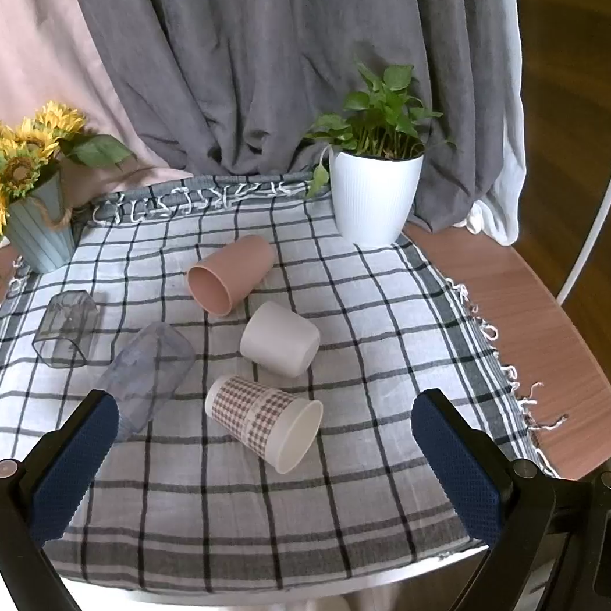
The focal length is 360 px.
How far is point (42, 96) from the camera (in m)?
0.467
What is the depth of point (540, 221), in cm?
44.3
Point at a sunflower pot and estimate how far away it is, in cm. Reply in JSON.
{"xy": [41, 233], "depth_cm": 49.8}
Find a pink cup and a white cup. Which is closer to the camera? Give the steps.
Pink cup: at (230, 274), depth ≈ 42.1 cm
White cup: at (280, 338), depth ≈ 35.3 cm
Depths: 35.3 < 42.1
Closer to the camera: white cup
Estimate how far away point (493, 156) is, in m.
0.453
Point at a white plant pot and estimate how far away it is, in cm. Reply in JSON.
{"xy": [376, 198], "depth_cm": 46.8}
